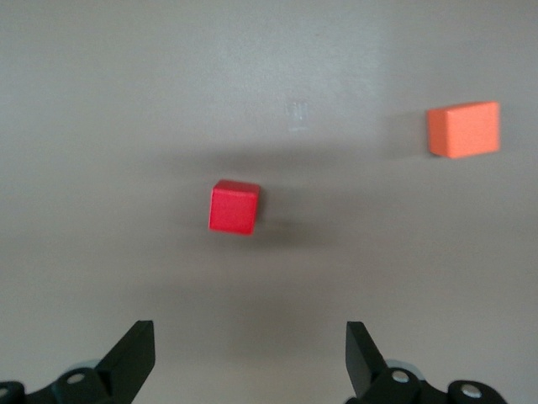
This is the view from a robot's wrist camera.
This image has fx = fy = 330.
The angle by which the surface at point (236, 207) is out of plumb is 86 degrees.
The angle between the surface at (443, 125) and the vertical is 5 degrees.
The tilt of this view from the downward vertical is 16 degrees.
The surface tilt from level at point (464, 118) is 2 degrees.
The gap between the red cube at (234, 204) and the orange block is 19.6 cm.
